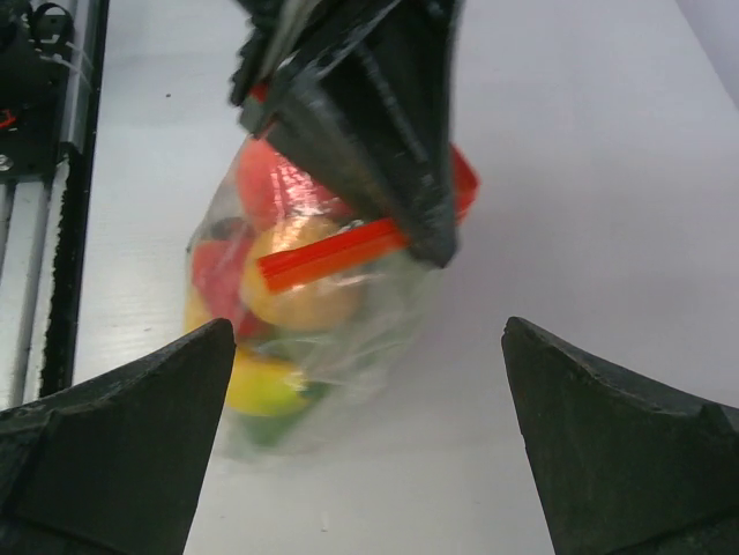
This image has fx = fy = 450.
For this image, is the spot at x=644, y=364 less than 20 cm away from the camera? Return a boolean. False
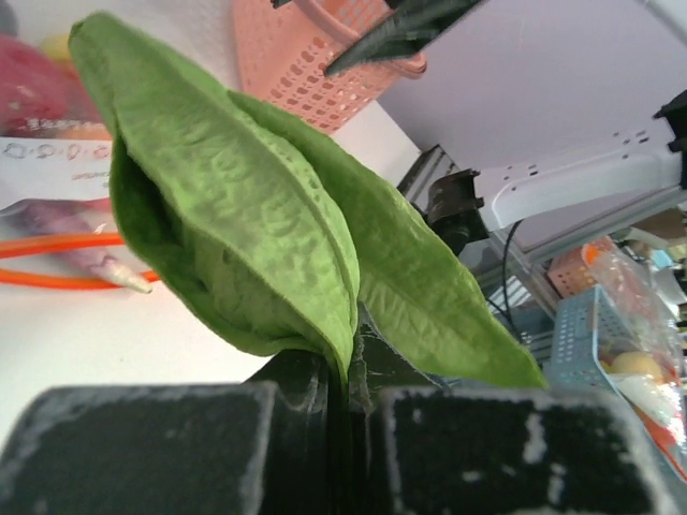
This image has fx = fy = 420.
For this image, is the spot at x=623, y=92 less than 50 cm away from the camera? Return a boolean. False
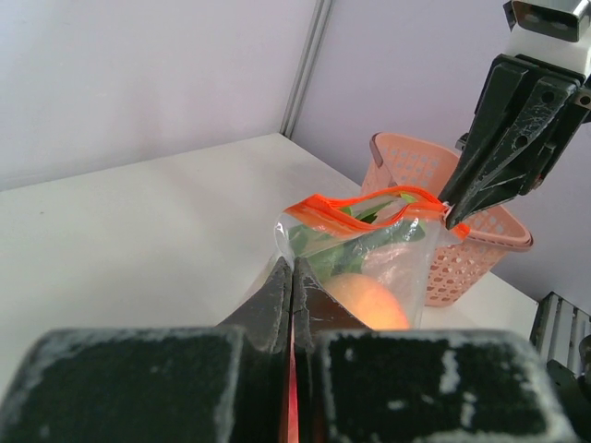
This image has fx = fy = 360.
For this image, is the spot at x=3, y=306 less than 20 cm away from the camera? Return a boolean. False
